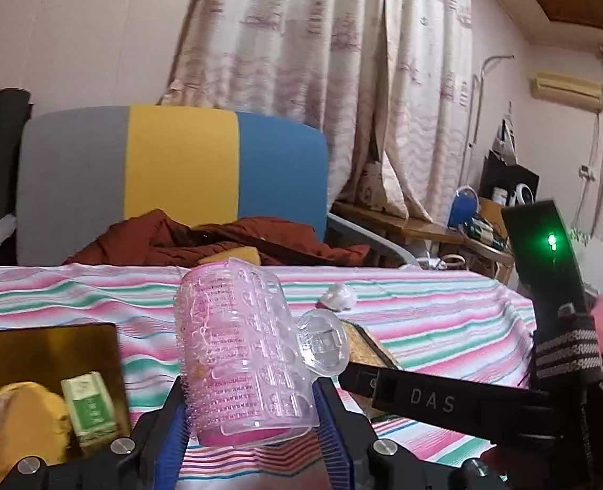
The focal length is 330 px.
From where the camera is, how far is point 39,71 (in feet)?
2.722

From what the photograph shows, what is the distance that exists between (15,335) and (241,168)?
0.972m

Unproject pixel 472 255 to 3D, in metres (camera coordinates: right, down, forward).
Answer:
(1.155, 0.024, 1.975)

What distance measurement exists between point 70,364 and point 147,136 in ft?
2.961

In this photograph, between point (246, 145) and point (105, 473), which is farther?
point (246, 145)

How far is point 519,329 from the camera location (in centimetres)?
49.9

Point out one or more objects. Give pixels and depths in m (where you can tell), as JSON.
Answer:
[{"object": "striped tablecloth", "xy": [444, 329], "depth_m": 0.489}, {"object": "clear clip", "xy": [247, 351]}, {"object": "rust-brown garment", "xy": [218, 240], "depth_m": 0.705}]

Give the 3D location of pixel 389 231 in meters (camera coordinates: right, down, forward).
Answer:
(0.364, -0.062, 1.319)

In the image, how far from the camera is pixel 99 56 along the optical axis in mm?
947

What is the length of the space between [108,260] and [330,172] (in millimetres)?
1078

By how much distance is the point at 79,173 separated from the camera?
837 millimetres

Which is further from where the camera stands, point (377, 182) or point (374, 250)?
point (377, 182)

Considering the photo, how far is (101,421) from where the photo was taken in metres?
0.159

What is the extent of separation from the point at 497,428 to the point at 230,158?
110.3cm

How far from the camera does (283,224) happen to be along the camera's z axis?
78.8 centimetres

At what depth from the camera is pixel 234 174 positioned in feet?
3.579

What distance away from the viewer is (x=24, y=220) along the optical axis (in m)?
0.752

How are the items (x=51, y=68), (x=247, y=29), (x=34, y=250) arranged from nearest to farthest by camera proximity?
(x=34, y=250) → (x=51, y=68) → (x=247, y=29)
